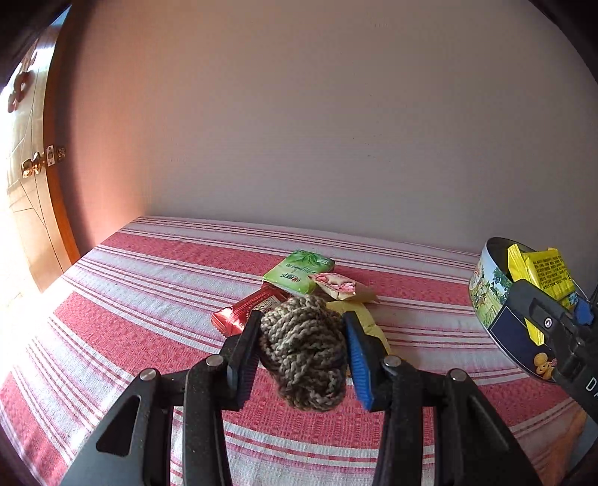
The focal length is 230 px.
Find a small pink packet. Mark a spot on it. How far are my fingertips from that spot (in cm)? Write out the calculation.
Where the fingertips would meet: at (300, 317), depth: about 13.1 cm
Small pink packet: at (341, 287), depth: about 20.1 cm
Forward = object depth - fingertip depth = 20.1 - 13.1 = 7.0 cm
Right of the fingertips: about 3.7 cm
Down from the fingertips: about -0.8 cm
Distance = sqrt(forward^2 + right^2 + down^2) = sqrt(7.0^2 + 3.7^2 + (-0.8)^2) = 8.0 cm
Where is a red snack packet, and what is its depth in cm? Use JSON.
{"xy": [231, 319], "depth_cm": 18.4}
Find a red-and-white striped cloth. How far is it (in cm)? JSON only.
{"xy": [135, 304], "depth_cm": 21.4}
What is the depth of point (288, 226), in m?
0.420
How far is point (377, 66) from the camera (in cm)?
25.1
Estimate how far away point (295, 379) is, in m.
0.081
